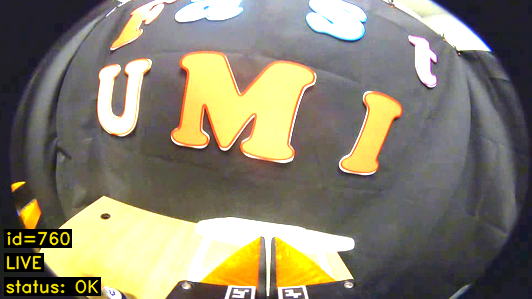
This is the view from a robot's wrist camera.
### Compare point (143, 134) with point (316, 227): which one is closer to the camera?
point (143, 134)

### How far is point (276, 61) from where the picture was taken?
17.1 inches

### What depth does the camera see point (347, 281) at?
2.3 inches

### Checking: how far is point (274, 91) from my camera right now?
18.0 inches

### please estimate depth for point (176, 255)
16.9 inches

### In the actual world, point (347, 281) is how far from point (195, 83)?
21.3 inches

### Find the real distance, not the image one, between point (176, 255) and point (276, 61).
29.5 inches

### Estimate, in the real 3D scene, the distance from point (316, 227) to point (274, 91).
22.3 inches

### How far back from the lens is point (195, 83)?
17.5 inches

